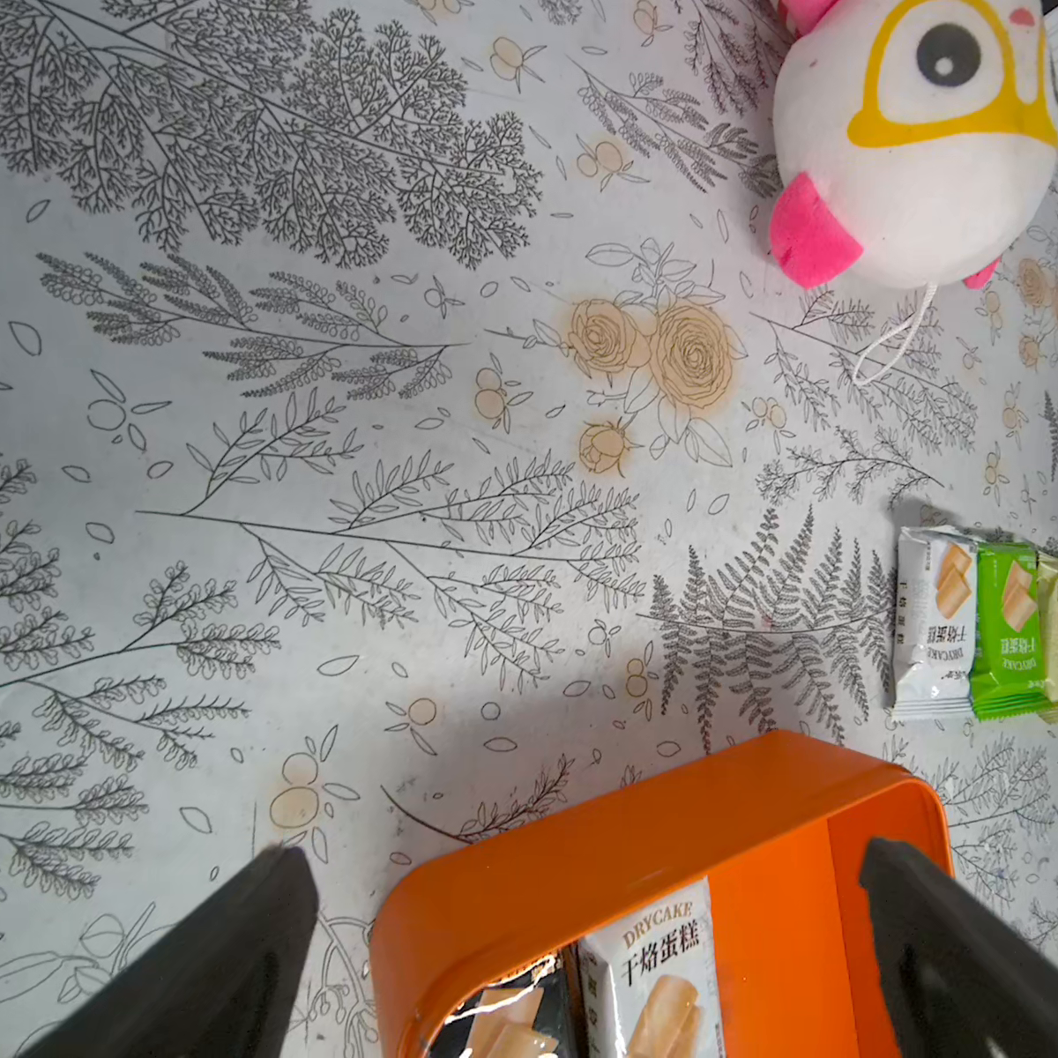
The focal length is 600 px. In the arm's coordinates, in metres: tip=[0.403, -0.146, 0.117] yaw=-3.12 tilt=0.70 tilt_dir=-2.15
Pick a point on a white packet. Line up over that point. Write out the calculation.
White packet: pixel (655, 972)
Going straight down, the gripper lands at: (433, 732)
Offset right in the picture ~ 0.061 m
Offset up in the picture ~ -0.065 m
Picture right, in the arm's axes = (cos(yaw), sin(yaw)) = (cos(-3.12), sin(-3.12)) = (-1.000, -0.022)
Picture up, in the arm's axes = (-sin(yaw), cos(yaw)) = (0.022, -1.000)
Move = offset right * picture right + offset up * picture up = 0.061 * (-1.000, -0.022) + (-0.065) * (0.022, -1.000) = (-0.062, 0.064) m
Target = tip + move = (0.403, -0.146) + (-0.062, 0.064) = (0.341, -0.082) m
Distance to move = sqrt((-0.062)**2 + 0.064**2) = 0.089 m
Lined up already (within 0.02 m)? 0.089 >= 0.02, so no
